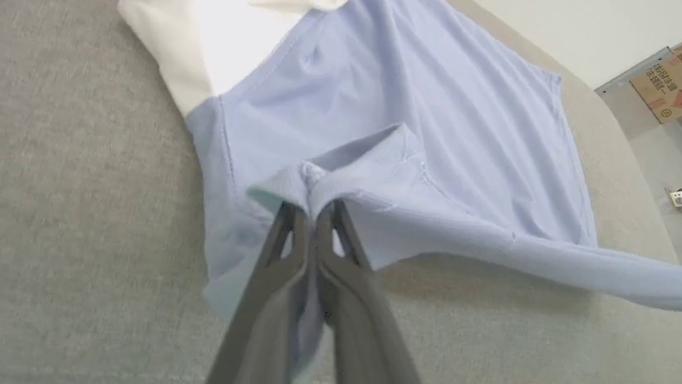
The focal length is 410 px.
Work out how far the spot at <201, 324> is from the camera's viewpoint. Report lengths in centimetres. Tell me briefly.
Answer: Maybe 19.7 cm.
The spot at <645, 53> is how far from the camera? Report lengths in centimetres. Tell me briefly.
Answer: Depth: 160.3 cm.
Report the depth value at the spot at <33, 76>. Report lengths in centimetres. Answer in a sentence.
Answer: The spot at <33, 76> sits about 17.8 cm away.
distance from camera to the spot at <259, 330>? Report lengths in centimetres. Tell me briefly.
Answer: About 6.7 cm.
Not the pixel distance, the real one: how far is the spot at <505, 58> from the spot at <659, 314>? Report lengths in centimetres. Answer in a sentence.
Answer: The distance is about 34.4 cm.
From the camera, how far is the spot at <505, 58>? Report lengths in centimetres. Answer in a sentence.
Answer: The spot at <505, 58> sits about 47.0 cm away.
Say which is nearer to the lens: the spot at <659, 314> or the spot at <601, 67>. Answer in a sentence.
Answer: It's the spot at <659, 314>.
How far is it from the spot at <33, 76> over to the spot at <645, 53>? Report lengths in centimetres. Tell me briefly.
Answer: Around 198.0 cm, point to point.
